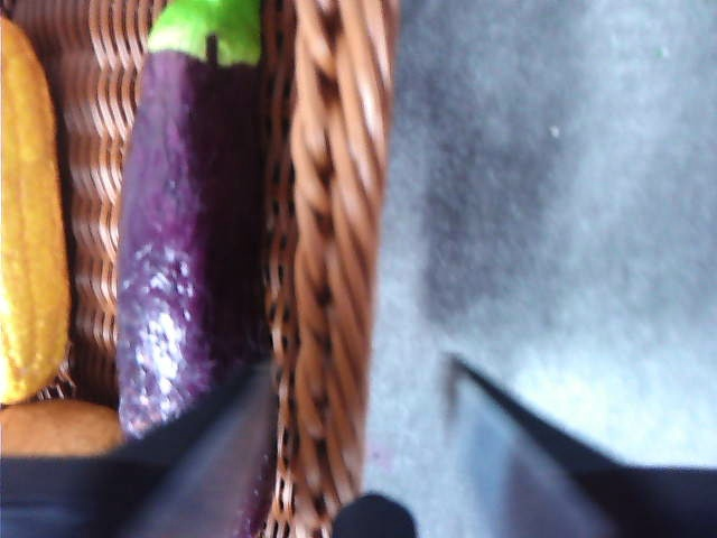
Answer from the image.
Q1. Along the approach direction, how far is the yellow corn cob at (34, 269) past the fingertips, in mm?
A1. 35 millimeters

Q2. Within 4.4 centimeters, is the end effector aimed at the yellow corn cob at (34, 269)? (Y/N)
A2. N

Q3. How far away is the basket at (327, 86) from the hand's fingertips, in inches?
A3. 2.9 inches

